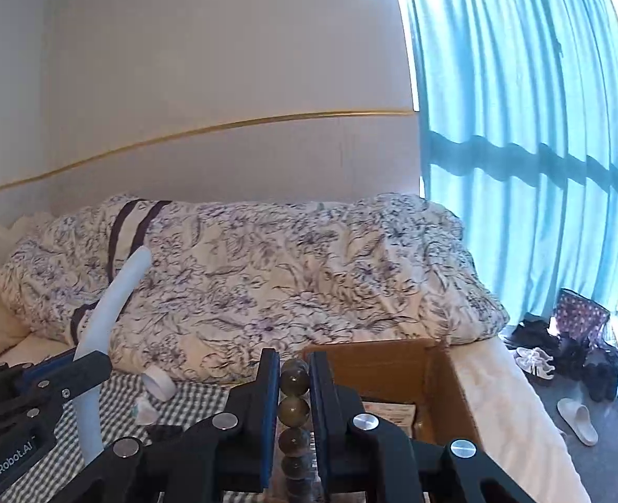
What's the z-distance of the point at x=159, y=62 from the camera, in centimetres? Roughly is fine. 122 cm
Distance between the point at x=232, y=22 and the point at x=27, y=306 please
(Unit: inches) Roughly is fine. 55 in
